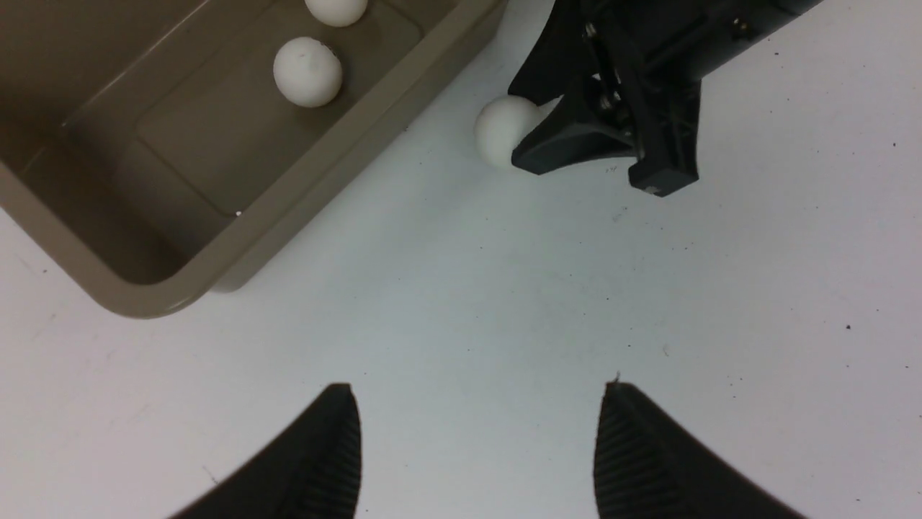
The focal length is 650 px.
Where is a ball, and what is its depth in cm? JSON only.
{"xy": [501, 130], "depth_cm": 35.6}
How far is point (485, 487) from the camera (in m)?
0.338
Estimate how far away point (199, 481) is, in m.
0.344
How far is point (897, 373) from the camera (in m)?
0.351
